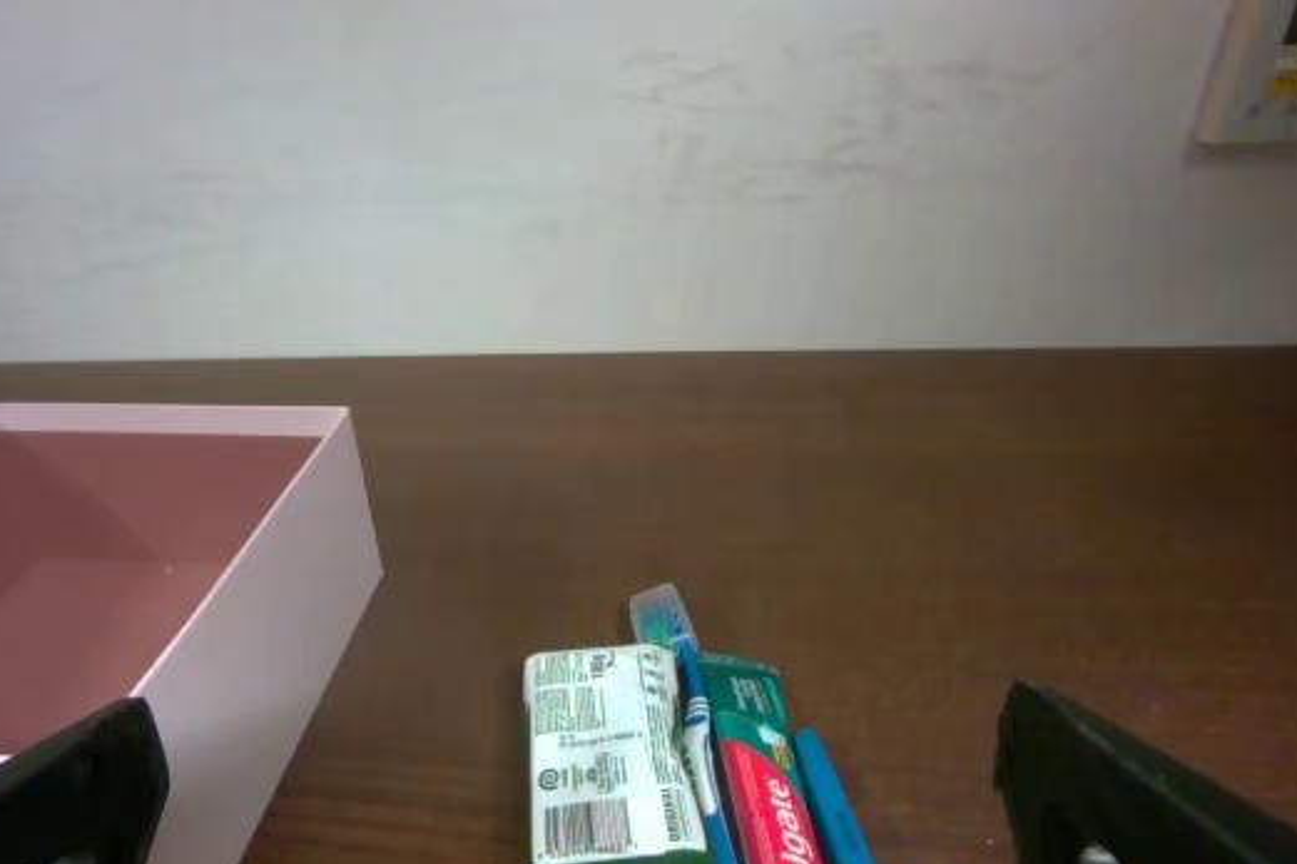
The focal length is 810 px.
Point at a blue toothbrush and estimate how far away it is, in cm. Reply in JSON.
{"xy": [660, 621], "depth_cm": 34.5}
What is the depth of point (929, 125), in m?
0.528
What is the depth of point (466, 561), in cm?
41.0
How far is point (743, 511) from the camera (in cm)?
43.6
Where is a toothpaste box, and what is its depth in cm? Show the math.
Pixel: (765, 800)
Edge pixels: (725, 782), (795, 766)
Apparent span = sqrt((795 - 725)**2 + (782 - 766)**2) = 72 px
Actual span ~ 2.5 cm
Depth = focal length * actual span / apparent span = 810 * 2.5 / 72 = 28.1 cm
